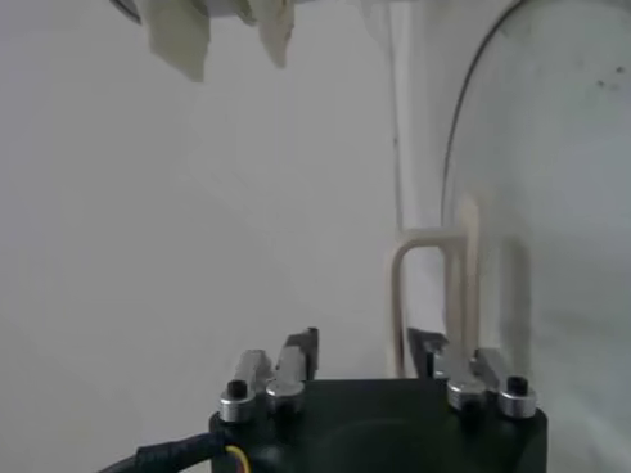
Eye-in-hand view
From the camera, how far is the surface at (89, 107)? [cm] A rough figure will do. Estimated at 61 cm.
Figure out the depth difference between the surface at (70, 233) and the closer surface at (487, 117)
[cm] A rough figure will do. It's 39 cm farther away.
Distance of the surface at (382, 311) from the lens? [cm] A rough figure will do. Somewhere near 60 cm.
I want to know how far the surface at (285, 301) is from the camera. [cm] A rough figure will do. The camera is 61 cm from the surface at (285, 301).
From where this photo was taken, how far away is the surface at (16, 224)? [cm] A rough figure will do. I'd say 63 cm.
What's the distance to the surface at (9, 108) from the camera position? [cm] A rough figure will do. It's roughly 62 cm from the lens.
